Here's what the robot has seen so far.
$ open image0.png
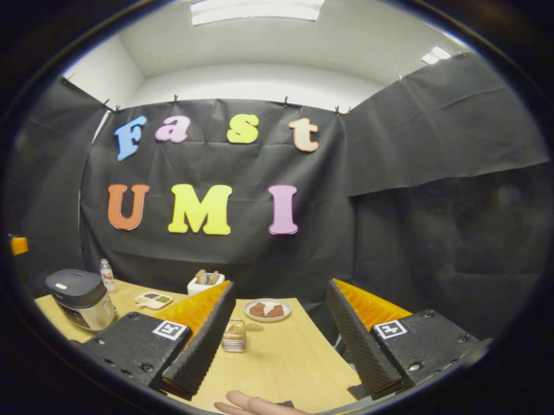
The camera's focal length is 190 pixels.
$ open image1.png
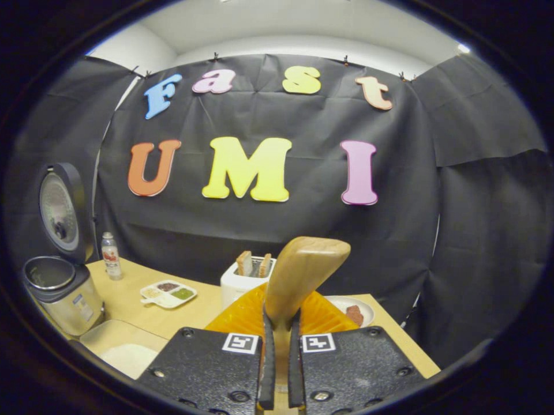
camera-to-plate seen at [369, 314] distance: 14.9 inches.
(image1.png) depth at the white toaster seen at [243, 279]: 14.0 inches.
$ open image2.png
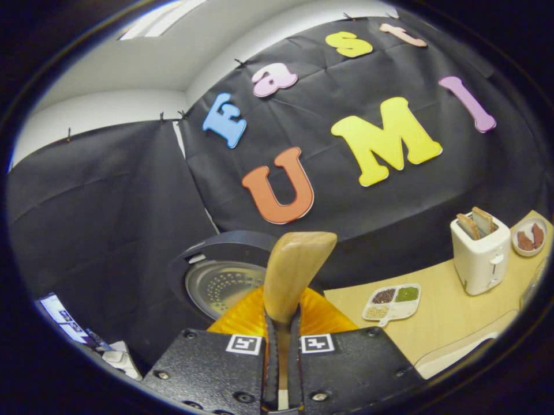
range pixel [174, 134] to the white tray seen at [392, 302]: 54.0 inches.
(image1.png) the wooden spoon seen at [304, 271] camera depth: 3.1 inches.
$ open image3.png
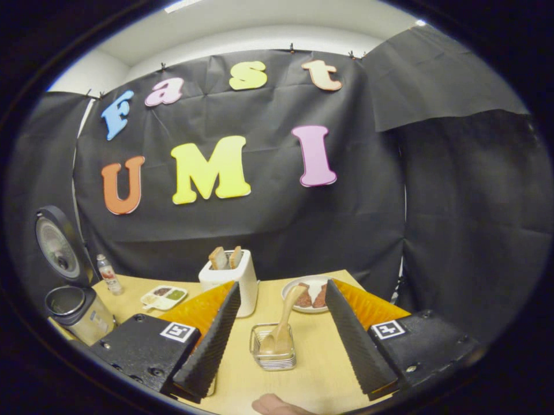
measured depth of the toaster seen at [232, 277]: 15.8 inches.
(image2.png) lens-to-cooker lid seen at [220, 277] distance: 7.7 inches.
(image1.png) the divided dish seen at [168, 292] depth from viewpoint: 17.3 inches.
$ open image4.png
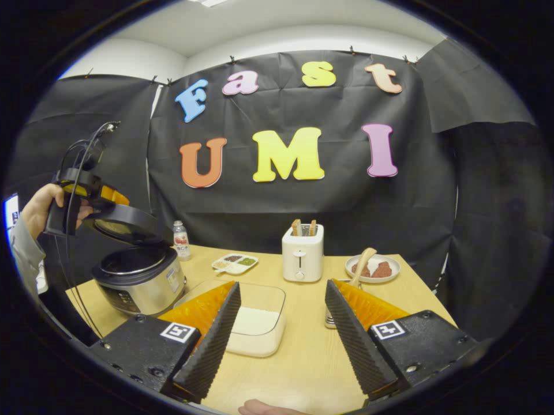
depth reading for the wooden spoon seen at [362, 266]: 14.2 inches.
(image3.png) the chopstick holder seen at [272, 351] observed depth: 8.4 inches.
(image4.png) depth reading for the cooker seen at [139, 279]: 10.8 inches.
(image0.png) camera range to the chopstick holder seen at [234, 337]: 14.5 inches.
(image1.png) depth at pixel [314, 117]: 28.7 inches.
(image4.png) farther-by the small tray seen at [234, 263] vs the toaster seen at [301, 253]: 6.0 inches.
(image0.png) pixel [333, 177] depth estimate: 43.3 inches.
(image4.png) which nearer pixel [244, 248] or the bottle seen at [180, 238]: The bottle seen at [180, 238].
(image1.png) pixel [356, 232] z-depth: 27.5 inches.
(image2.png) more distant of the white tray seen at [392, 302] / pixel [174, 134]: Pixel [174, 134].
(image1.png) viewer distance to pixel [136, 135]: 27.2 inches.
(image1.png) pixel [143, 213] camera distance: 26.7 inches.
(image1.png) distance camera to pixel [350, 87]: 28.5 inches.
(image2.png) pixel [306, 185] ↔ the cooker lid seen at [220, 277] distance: 21.9 inches.
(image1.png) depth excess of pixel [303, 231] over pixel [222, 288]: 13.7 inches.
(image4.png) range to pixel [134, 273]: 11.1 inches.
